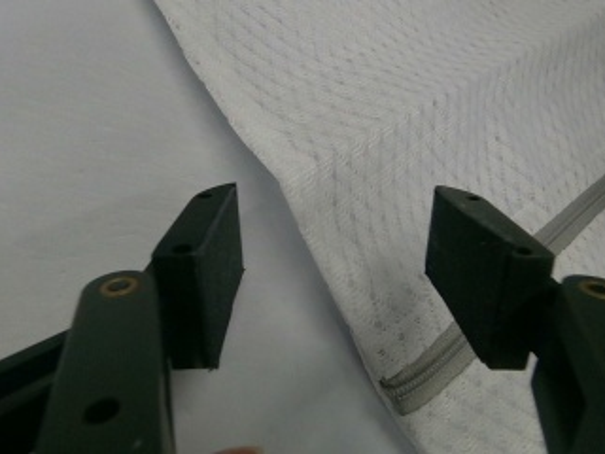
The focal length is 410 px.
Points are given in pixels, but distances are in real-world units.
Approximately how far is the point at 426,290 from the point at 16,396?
10.9cm

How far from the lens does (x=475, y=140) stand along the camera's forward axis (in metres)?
0.16

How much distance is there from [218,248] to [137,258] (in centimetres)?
3.7

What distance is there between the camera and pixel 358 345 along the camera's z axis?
0.12 meters

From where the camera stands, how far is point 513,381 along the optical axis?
134 millimetres

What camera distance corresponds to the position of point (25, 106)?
10.9 cm

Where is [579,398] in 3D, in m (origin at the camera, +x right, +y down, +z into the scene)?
(0.044, 0.027, 0.063)

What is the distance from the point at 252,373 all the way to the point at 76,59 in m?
0.10

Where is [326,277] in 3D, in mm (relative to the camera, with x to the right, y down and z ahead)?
(7, 15, 122)

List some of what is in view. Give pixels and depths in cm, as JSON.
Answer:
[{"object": "bare sheet", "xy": [29, 142], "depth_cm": 10.7}]

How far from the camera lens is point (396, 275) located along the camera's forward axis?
130 millimetres

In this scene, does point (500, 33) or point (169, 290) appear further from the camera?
point (500, 33)

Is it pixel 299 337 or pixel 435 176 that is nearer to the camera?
pixel 299 337

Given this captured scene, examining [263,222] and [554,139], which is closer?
[263,222]

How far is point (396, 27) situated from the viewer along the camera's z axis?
0.526 ft

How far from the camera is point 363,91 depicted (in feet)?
0.48

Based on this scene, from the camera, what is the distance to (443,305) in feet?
0.44

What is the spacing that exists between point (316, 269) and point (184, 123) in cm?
5.9
